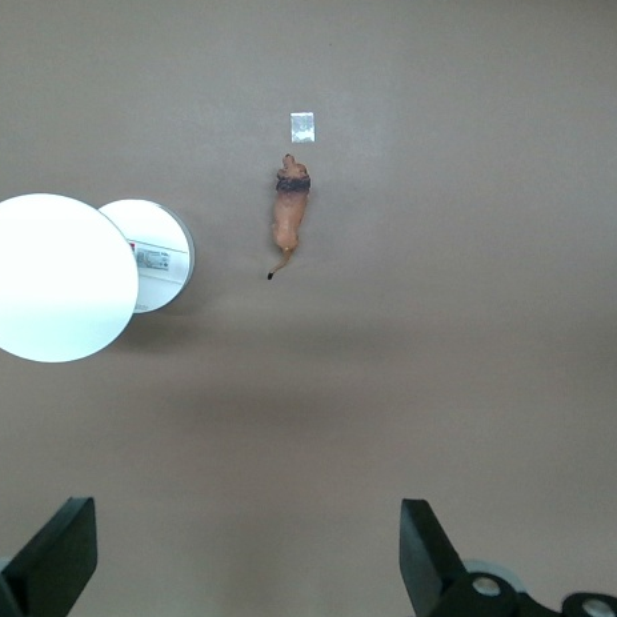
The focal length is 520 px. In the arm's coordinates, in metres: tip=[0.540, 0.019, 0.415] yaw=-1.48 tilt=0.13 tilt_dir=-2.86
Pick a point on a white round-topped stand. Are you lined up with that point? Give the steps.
White round-topped stand: at (45, 276)
Going straight down, the gripper lands at: (263, 290)
Gap right in the image ≈ -0.144 m
Gap up in the image ≈ 0.049 m
Image right, in the arm's axes = (cos(yaw), sin(yaw)) = (cos(-1.48), sin(-1.48)) = (0.091, -0.996)
Image up, in the arm's axes = (-sin(yaw), cos(yaw)) = (0.996, 0.091)
Move = gap right * image right + gap up * image up = -0.144 * (0.091, -0.996) + 0.049 * (0.996, 0.091) = (0.036, 0.148) m
New position = tip + move = (0.540, 0.019) + (0.036, 0.148) = (0.576, 0.167) m
Length of the move = sqrt(0.036^2 + 0.148^2) = 0.152 m
Lined up (within 0.02 m)? 0.152 >= 0.02, so no
